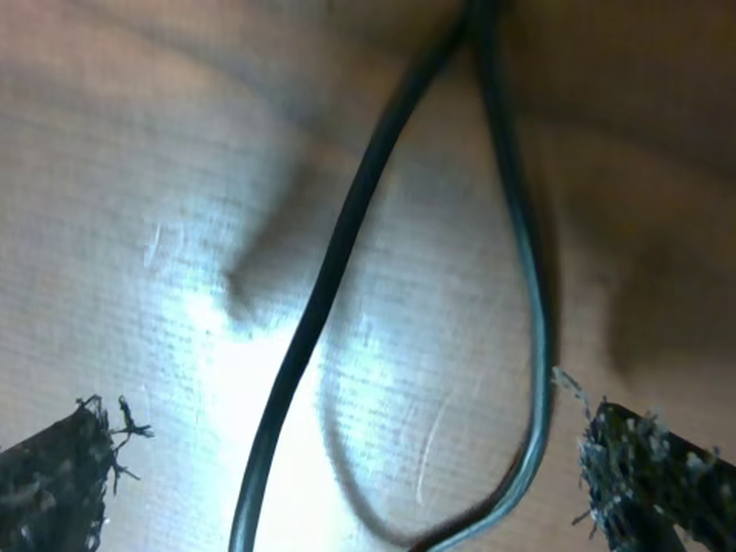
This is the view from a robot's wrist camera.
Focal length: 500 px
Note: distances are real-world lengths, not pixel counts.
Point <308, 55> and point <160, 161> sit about 42 millimeters from each other.
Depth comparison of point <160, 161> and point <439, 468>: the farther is point <439, 468>.
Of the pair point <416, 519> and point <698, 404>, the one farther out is point <416, 519>.
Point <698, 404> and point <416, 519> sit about 75 millimeters from each other.
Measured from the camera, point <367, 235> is 111 millimeters away.
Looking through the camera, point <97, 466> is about 90 millimeters away.
